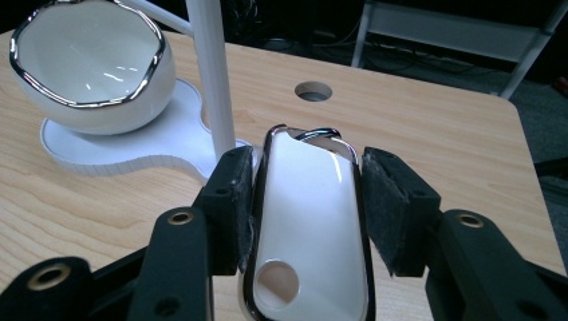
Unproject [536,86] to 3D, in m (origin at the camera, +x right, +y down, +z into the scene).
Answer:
(1.464, -0.429, 1.672)

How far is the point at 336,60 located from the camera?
1796 millimetres

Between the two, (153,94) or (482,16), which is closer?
(153,94)

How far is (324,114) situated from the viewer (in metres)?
0.35

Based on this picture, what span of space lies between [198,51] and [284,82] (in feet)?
0.74

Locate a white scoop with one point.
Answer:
(308,221)

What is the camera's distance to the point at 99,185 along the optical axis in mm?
270

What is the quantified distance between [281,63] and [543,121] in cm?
163.8

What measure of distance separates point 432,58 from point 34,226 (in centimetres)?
208.3

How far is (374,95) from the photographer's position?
381 millimetres

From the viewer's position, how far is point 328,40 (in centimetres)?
197.2

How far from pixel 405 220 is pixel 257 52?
0.44m

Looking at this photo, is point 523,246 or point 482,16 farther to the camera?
point 482,16

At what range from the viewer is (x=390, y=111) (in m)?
0.36

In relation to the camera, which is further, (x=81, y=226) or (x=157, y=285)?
(x=81, y=226)

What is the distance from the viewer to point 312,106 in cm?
36.1

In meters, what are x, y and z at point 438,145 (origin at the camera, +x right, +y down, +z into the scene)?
(0.169, -0.016, 0.315)

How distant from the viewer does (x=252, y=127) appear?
1.083 feet
